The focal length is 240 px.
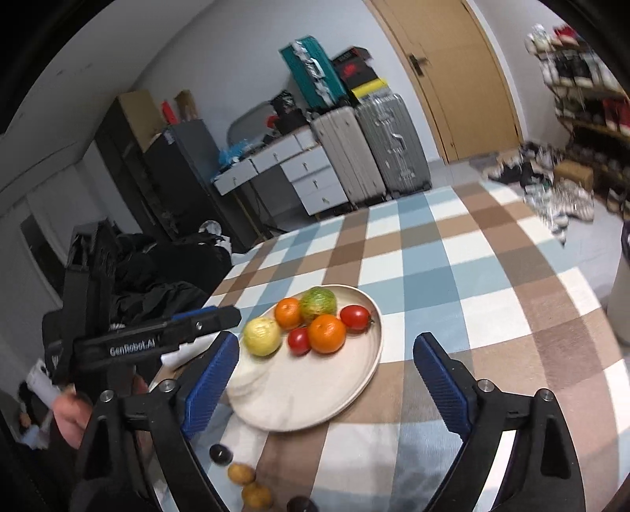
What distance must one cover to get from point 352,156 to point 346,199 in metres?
0.39

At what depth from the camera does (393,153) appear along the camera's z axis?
1684mm

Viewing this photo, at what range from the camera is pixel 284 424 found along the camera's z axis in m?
0.22

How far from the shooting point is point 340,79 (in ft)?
4.97

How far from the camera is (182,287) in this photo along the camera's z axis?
0.75 meters

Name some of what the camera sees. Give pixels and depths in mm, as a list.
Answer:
- cream plate (315, 394): 252 mm

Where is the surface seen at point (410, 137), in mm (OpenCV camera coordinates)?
(647, -1045, 1583)

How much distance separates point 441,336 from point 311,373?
15.9cm

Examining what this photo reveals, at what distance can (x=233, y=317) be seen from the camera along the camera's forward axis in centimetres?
18.1

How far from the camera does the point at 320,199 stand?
2061 mm

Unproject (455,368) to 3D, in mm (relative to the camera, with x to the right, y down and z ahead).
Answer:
(51, 38, 81)

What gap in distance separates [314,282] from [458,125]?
8.351 feet

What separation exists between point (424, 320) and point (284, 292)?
0.28m

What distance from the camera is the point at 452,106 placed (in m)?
1.78

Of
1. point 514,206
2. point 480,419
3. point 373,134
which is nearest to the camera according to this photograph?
point 480,419

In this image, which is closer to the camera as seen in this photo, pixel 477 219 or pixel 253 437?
pixel 253 437

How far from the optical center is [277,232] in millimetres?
2488

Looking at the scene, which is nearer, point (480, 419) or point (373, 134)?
point (480, 419)
